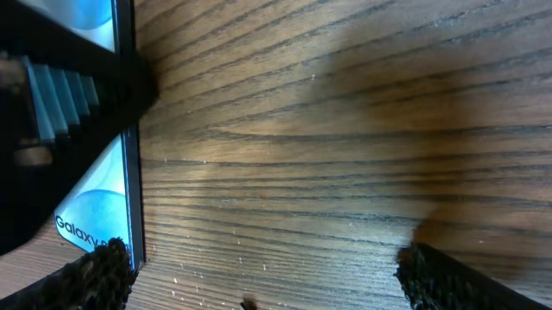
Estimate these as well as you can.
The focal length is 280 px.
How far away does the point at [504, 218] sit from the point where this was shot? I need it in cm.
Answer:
The range from the camera to the point at [504, 218] is 8.7 centimeters.
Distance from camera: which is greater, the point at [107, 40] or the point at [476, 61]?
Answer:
Measured from the camera, the farther of the point at [107, 40] and the point at [476, 61] is the point at [107, 40].
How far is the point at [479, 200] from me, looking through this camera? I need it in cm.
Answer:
The point at [479, 200] lies at roughly 8.8 centimeters from the camera.
